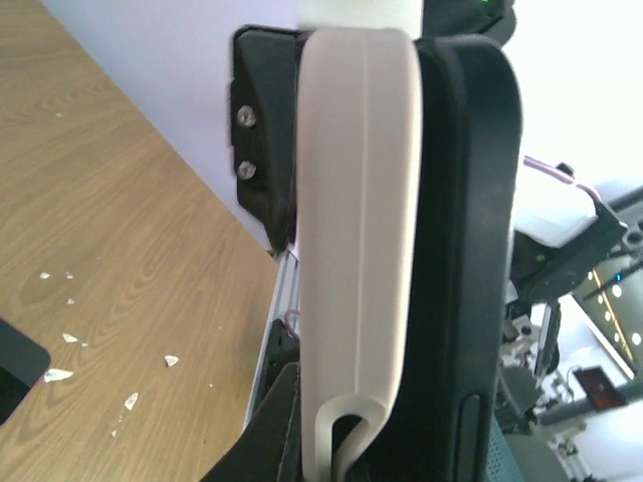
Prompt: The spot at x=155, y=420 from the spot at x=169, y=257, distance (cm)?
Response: 20.5 centimetres

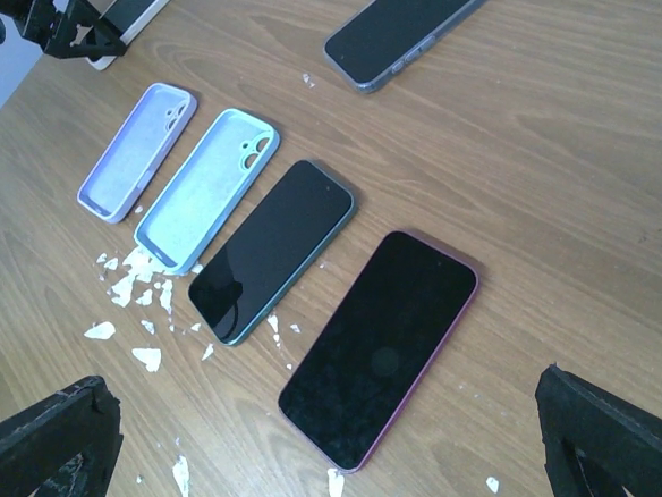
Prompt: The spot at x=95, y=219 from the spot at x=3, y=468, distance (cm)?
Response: 43.6 centimetres

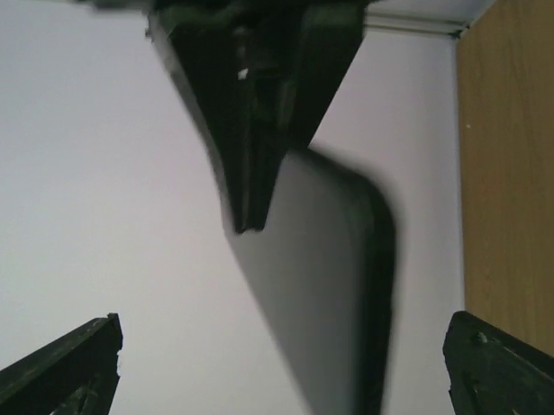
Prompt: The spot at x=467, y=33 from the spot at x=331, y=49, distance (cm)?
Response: 67.9 centimetres

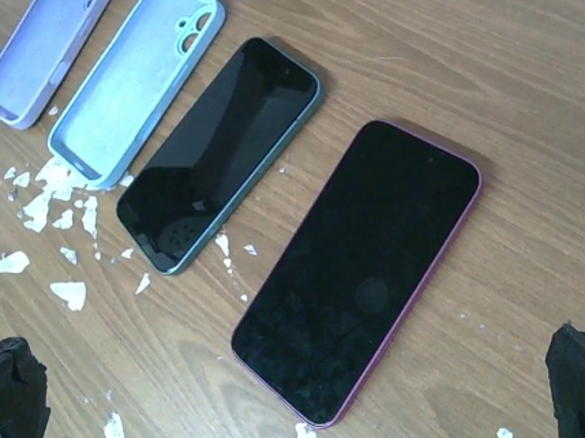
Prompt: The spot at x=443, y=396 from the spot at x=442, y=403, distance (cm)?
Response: 0.3 centimetres

